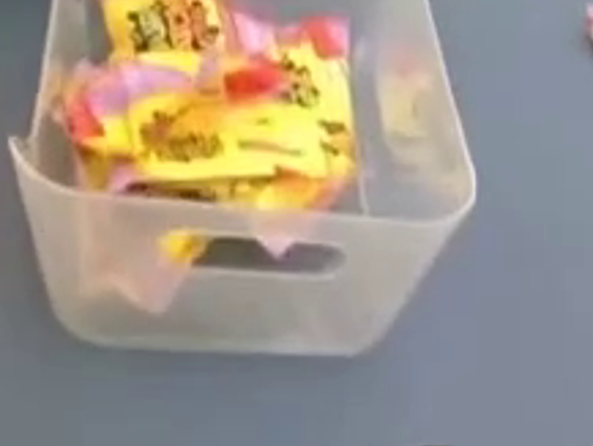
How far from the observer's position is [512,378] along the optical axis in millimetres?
339

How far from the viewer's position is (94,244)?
0.28 metres

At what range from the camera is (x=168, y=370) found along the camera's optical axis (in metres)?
0.32

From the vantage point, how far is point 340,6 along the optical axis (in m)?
0.43

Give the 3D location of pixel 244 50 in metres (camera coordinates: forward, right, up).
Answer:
(0.400, -0.020, 0.073)

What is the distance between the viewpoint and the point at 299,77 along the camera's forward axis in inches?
16.40

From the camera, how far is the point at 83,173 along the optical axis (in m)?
0.33

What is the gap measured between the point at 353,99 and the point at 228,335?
0.490 feet

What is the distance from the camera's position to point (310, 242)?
28.1 centimetres

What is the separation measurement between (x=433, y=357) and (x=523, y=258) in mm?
76

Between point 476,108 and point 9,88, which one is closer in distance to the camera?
point 9,88

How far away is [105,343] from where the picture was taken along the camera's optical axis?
0.32m

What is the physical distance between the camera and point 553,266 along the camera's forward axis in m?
0.39

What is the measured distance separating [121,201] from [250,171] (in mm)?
72

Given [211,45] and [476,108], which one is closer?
[211,45]

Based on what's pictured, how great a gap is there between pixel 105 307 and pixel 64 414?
0.122ft

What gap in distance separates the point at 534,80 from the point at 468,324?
0.18 metres

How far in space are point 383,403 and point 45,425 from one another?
0.12m

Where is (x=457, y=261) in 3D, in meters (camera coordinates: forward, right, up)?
(0.378, 0.070, -0.016)

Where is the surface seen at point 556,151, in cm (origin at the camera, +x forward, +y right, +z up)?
(44.3, 13.2, 3.6)
